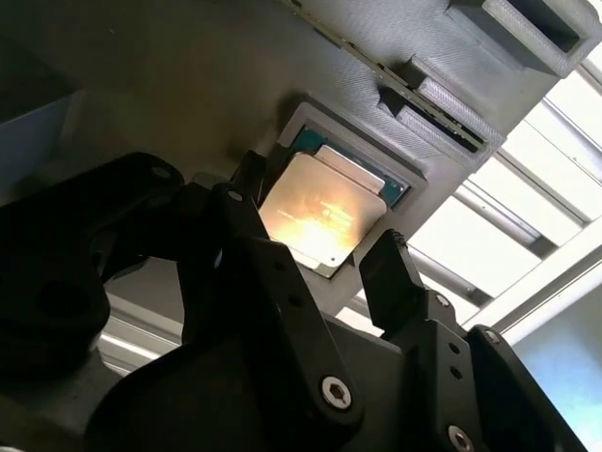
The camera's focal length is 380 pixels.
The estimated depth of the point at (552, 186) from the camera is 6 inches.
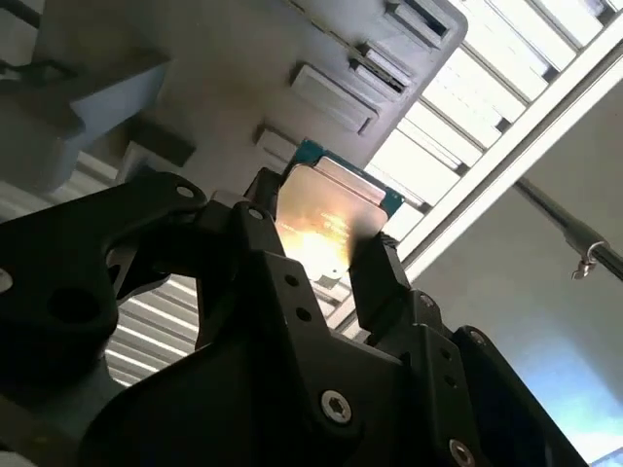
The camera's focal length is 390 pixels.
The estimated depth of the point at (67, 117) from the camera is 5 inches.
